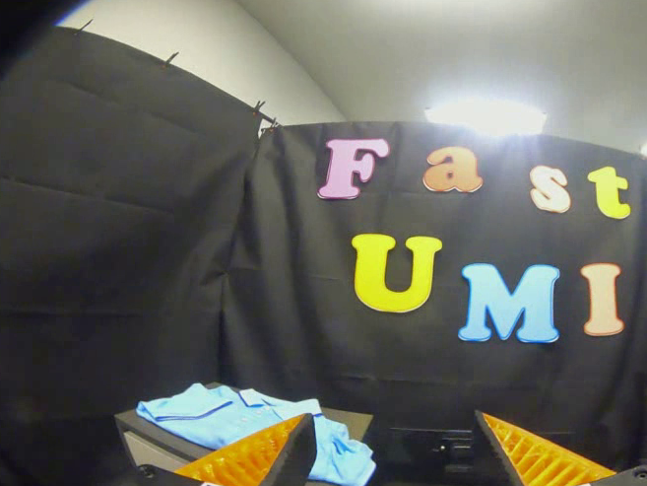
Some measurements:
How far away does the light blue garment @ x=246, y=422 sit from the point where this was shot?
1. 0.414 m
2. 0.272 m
1
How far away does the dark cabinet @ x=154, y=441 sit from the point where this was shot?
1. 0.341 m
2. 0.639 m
1
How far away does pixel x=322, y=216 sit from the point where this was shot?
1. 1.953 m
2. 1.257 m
2
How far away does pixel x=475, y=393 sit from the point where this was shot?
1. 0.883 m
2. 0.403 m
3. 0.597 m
1
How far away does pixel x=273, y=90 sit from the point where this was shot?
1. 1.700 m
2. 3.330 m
1
